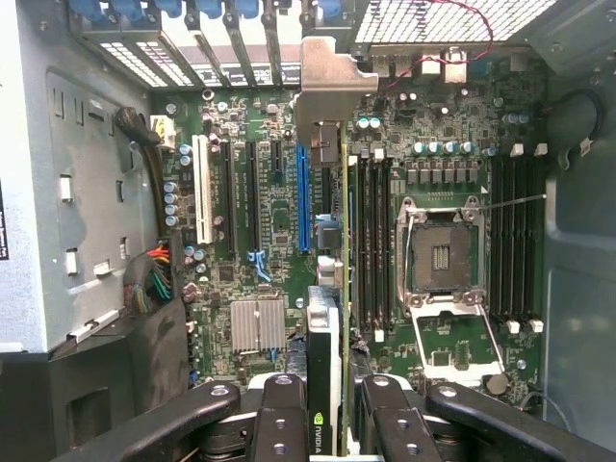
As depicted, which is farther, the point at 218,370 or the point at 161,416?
the point at 218,370

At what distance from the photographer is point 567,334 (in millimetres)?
302

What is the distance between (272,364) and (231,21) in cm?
26.0

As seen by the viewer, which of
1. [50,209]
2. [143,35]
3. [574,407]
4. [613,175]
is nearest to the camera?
[50,209]

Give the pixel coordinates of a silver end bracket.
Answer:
(330, 91)

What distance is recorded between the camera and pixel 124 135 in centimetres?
26.3

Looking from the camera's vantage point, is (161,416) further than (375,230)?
No

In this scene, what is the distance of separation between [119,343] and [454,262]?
0.26 m

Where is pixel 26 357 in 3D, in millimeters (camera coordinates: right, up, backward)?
(-129, -56, -173)

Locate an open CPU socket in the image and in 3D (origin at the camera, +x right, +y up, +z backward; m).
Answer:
(443, 255), at (0.116, -0.017, -0.323)

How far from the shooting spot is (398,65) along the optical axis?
295 millimetres

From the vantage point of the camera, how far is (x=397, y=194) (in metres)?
0.32

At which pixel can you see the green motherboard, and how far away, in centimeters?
[250,241], 31.9 centimeters

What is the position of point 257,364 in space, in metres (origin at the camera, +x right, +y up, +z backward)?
(-0.043, -0.112, -0.328)

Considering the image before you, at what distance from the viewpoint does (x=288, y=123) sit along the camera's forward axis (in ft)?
1.02

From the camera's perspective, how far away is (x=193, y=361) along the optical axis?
1.067 ft

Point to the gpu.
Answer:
(323, 350)

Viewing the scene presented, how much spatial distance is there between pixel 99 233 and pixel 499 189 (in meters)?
0.30

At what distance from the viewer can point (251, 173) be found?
12.16 inches

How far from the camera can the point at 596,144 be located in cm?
26.9

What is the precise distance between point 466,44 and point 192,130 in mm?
220
